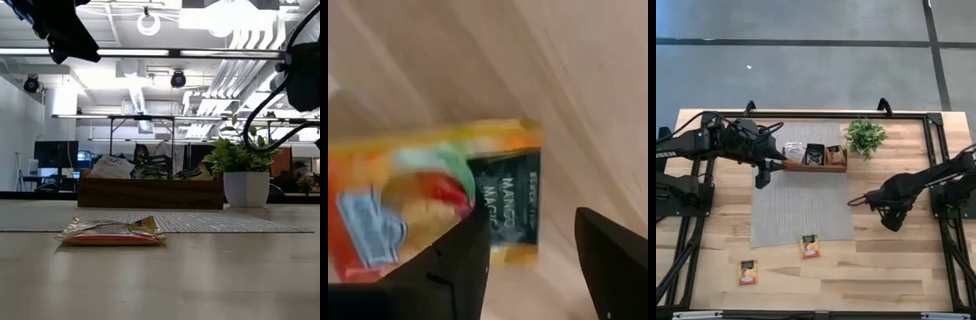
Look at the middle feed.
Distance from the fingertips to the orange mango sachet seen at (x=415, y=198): 0.044 m.
